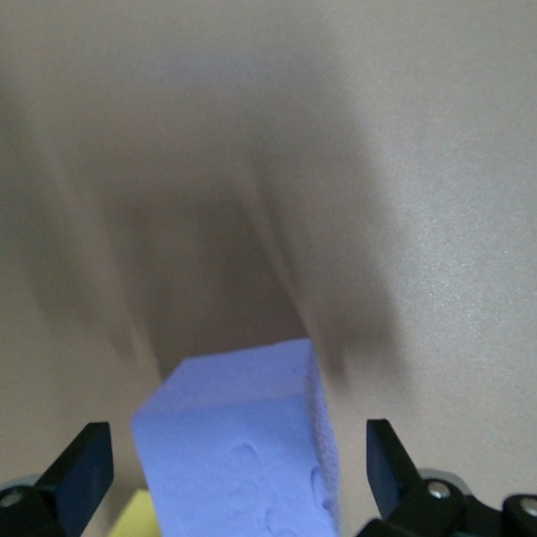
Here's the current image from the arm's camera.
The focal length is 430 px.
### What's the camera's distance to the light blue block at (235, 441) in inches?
5.1

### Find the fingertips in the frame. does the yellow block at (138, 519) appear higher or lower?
lower

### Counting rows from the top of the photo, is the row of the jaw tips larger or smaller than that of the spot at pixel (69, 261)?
larger

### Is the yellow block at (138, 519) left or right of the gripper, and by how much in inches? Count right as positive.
-1.8

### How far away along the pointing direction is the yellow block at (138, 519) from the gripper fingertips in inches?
0.7

